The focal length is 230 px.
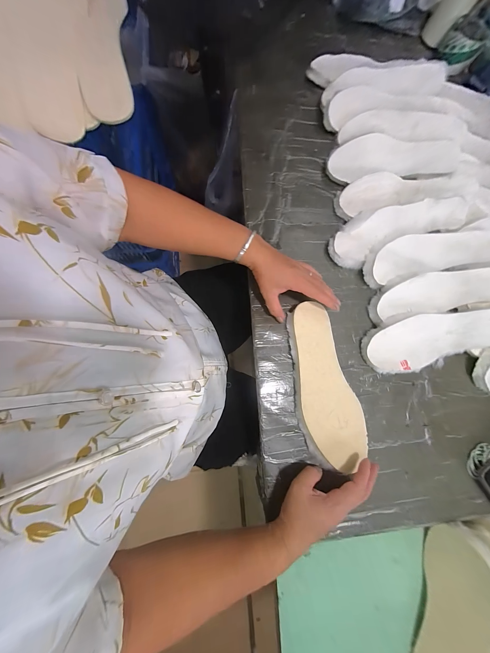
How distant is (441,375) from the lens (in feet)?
1.355

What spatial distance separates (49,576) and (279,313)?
0.351 m

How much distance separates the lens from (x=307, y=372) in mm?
368

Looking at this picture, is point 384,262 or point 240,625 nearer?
point 384,262

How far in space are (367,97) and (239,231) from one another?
1.424ft

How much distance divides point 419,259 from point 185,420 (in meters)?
0.497

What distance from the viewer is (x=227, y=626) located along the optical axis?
1.097 meters

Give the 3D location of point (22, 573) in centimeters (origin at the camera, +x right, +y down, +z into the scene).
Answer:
(-13.0, 14.5, 13.3)

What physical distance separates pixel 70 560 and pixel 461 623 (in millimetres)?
614

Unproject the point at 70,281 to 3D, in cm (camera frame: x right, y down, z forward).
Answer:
(-13.7, -3.6, 17.9)

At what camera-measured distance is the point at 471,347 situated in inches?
16.28

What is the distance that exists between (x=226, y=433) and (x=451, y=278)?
0.601 metres

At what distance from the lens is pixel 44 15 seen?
313mm

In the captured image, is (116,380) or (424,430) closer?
(116,380)

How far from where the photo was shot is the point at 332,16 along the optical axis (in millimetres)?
541

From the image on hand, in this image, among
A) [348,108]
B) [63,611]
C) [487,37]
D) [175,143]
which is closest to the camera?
[63,611]

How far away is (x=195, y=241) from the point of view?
33.9cm

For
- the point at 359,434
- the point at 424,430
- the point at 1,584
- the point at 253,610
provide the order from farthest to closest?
the point at 253,610, the point at 424,430, the point at 359,434, the point at 1,584

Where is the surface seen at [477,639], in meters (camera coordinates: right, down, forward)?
(0.355, 0.478, 0.347)

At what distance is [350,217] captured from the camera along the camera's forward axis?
44.9cm

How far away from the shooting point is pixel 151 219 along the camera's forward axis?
1.006 feet

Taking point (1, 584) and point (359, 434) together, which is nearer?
point (1, 584)

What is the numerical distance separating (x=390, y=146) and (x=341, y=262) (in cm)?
27.4
